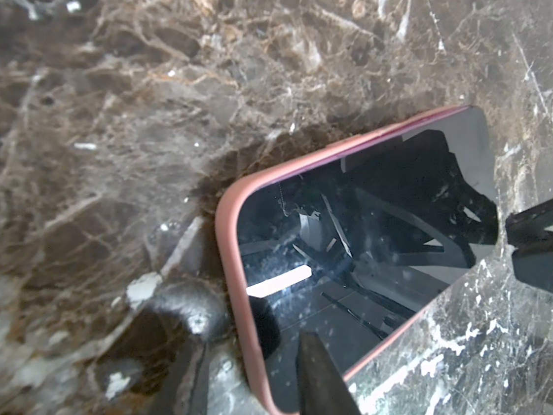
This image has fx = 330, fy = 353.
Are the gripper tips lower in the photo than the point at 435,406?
no

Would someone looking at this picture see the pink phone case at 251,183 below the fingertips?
no

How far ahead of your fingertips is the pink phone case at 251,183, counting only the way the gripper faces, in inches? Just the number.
0.9

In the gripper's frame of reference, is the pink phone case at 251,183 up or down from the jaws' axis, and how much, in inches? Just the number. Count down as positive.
-1.6

